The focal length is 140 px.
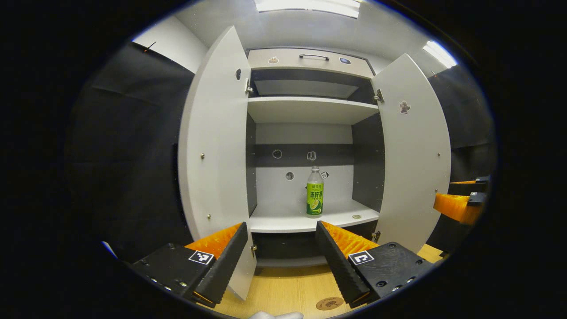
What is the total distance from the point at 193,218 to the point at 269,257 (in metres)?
0.485

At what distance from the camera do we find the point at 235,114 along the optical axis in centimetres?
28.6

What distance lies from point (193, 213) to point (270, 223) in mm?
343

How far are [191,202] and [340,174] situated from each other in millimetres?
660

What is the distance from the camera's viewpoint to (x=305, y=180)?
2.179 ft

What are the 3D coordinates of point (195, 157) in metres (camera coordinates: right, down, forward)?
(-0.109, -0.007, 0.147)

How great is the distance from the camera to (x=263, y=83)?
0.483 metres

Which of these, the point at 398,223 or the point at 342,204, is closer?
the point at 398,223

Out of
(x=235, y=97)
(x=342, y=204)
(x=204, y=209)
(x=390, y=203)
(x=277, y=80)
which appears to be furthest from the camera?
(x=342, y=204)

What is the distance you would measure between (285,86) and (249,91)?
8.48 inches

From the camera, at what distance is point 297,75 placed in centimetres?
43.2

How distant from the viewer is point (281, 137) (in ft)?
2.116

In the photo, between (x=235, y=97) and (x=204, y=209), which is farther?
(x=235, y=97)

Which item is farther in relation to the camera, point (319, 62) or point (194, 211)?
point (319, 62)

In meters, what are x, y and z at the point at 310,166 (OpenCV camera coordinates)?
(0.113, 0.024, 0.663)

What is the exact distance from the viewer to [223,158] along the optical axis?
0.769 feet

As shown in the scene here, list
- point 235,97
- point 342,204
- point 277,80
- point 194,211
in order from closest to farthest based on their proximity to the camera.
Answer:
point 194,211 < point 235,97 < point 277,80 < point 342,204

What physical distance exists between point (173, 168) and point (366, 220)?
103.2 centimetres

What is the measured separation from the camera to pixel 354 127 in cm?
63.0

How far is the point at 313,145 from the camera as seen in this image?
657 millimetres

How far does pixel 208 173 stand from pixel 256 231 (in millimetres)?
296

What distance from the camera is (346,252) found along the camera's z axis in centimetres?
8.1

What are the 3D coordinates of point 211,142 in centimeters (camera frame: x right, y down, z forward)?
(-10.9, -3.2, 18.7)
